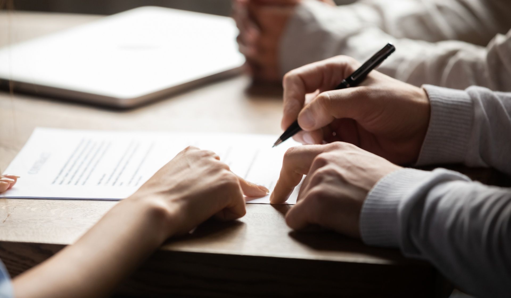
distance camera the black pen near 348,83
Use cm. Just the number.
64.9
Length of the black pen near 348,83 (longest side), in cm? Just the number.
13.9
